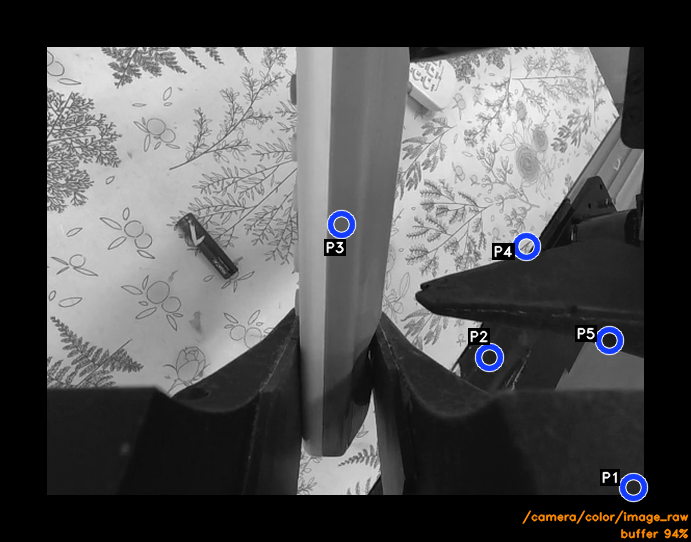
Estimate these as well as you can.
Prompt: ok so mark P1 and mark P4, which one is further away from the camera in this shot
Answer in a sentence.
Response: Mark P4 is the farther one.

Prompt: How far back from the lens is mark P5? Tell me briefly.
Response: 0.104 metres, roughly.

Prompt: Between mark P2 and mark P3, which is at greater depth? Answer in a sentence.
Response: I think mark P2.

